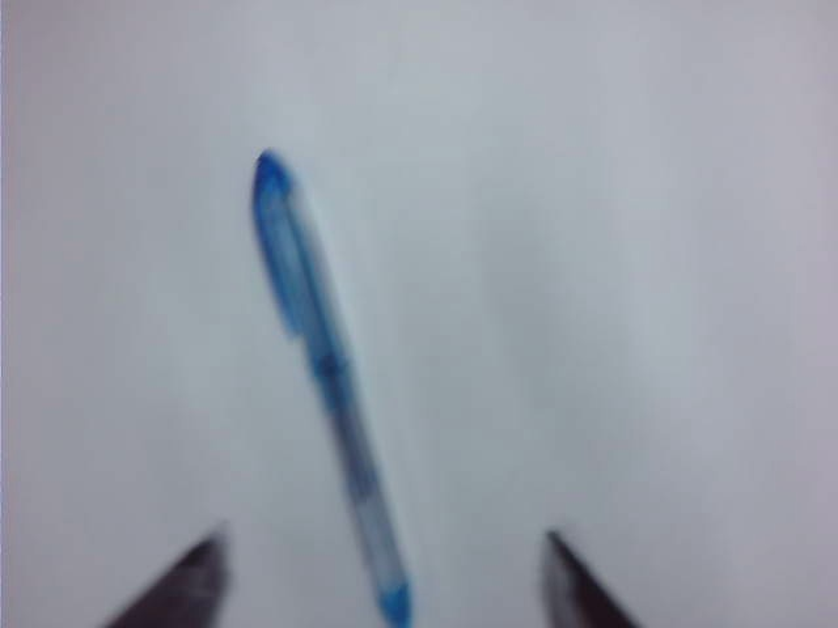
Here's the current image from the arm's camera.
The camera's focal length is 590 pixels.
Q: How far should you strafe to line up with the pen seen at (325,372) (cm)?
A: 2.4 cm to the left
Q: How far does the hand have to reach forward to get level with the pen seen at (325,372) (cm)?
A: 8.5 cm
